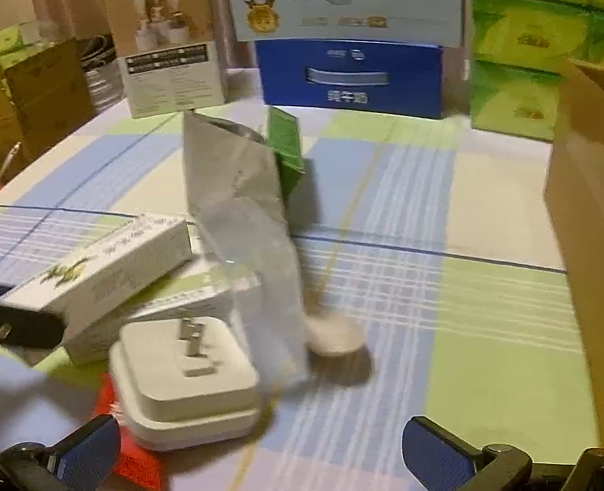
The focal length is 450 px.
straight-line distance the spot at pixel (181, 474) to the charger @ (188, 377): 4.9 cm
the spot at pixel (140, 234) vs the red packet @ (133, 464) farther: The spot at pixel (140, 234)
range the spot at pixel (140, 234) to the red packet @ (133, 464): 12.5 cm
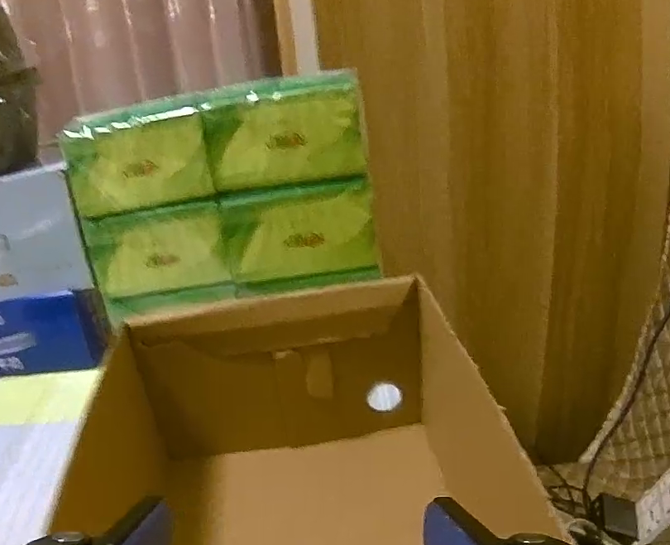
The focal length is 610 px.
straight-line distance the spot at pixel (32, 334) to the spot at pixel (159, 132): 26.0 cm
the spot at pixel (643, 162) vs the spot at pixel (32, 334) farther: The spot at pixel (643, 162)
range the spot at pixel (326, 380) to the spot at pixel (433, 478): 10.7 cm
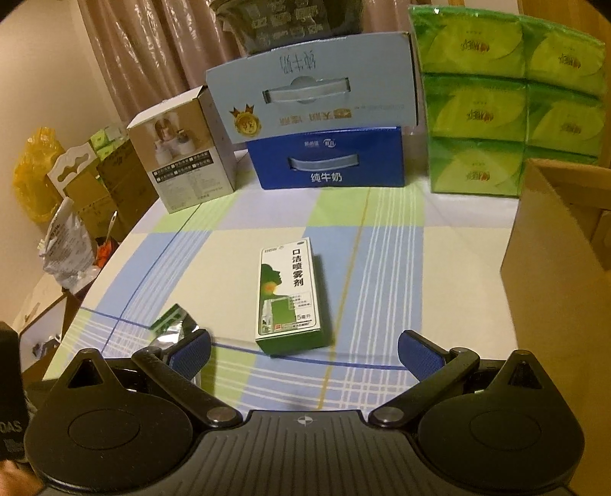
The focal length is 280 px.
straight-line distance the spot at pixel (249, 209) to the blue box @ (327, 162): 13.6 cm
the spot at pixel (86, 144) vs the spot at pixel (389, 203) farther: The spot at pixel (86, 144)
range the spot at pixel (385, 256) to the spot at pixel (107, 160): 111.4 cm
